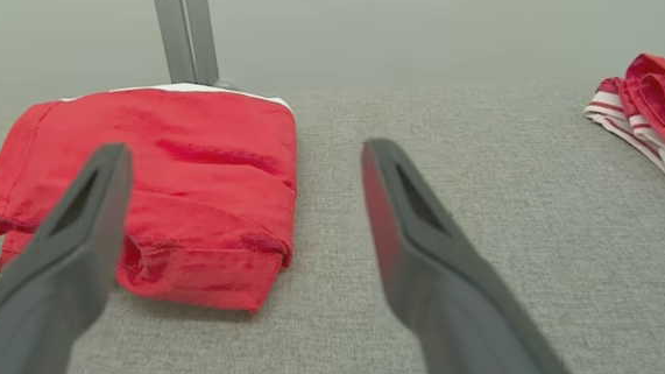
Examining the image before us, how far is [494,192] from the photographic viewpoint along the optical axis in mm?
347

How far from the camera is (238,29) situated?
778 millimetres

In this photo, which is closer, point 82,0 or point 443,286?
point 443,286

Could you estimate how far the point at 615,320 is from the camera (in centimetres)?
27.4

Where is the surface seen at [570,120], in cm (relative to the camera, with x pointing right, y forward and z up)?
(15.8, 41.9, 4.6)

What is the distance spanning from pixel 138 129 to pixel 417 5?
0.53 metres

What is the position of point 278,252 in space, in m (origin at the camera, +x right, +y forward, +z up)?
(-0.026, 0.280, -0.031)

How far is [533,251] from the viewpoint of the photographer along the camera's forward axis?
308mm

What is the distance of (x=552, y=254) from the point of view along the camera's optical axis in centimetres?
30.5

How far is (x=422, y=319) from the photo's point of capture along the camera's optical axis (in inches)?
3.37

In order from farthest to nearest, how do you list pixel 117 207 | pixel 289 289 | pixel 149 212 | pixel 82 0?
pixel 82 0, pixel 289 289, pixel 149 212, pixel 117 207

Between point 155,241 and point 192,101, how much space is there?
139 millimetres

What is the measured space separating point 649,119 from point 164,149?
28.6cm

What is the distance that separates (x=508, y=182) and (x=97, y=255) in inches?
11.94

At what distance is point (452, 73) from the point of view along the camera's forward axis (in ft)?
2.69

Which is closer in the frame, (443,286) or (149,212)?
(443,286)

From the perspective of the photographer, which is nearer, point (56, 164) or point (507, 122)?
point (56, 164)

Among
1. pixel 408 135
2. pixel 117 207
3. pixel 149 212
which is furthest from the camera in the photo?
pixel 408 135

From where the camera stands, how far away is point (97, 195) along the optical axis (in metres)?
0.09

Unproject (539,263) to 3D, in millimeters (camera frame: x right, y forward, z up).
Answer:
(96, 301, -35)

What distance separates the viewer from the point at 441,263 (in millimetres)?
84

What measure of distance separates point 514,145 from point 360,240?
0.14 metres

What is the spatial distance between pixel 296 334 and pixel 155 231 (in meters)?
0.08
